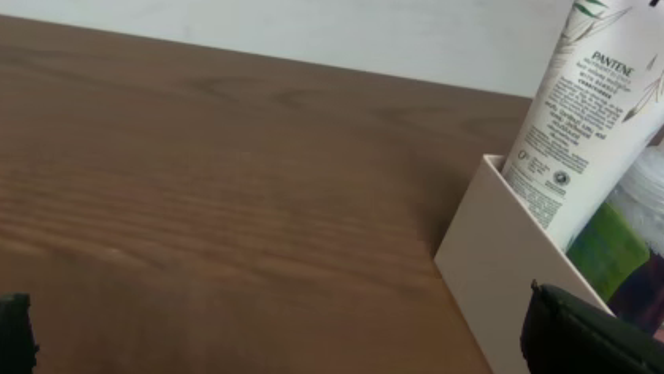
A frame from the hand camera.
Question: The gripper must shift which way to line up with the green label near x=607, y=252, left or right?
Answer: Right.

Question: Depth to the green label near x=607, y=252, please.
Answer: Approximately 0.277 metres.

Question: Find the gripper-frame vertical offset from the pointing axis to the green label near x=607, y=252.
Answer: 0.107 metres down.

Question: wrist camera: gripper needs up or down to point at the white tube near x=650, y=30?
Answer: Up.

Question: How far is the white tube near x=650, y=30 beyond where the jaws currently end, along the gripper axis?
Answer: Approximately 0.164 metres.

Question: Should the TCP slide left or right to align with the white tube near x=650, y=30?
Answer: Right.

